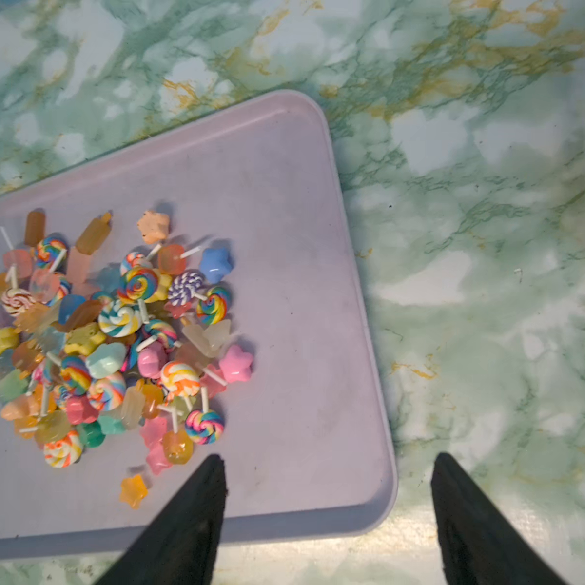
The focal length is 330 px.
Lining up the fingers on the brown ice-lolly sweet at pixel 36,216 means moving them 244 mm left and 14 mm up.
Centering the claw on the tray at pixel 238,173 means moving it 60 mm left and 50 mm up.
Seen from the wrist camera, the pink star candy at pixel 238,360 is offset from the fingertips by 56 mm left.
The forward distance from the fingertips along the approach axis to the brown ice-lolly sweet at pixel 36,216 is 209 mm.
